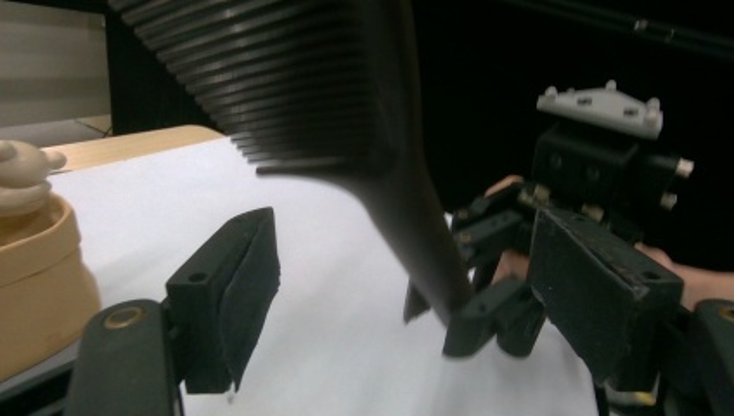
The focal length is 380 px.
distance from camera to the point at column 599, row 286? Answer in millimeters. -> About 74 millimeters.
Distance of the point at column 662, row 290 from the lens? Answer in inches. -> About 2.6 inches.
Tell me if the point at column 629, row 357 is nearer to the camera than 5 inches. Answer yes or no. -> Yes.
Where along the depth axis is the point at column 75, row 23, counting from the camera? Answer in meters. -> About 1.266 meters.
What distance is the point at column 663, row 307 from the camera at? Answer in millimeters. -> About 66 millimeters.
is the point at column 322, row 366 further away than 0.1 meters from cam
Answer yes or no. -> Yes.
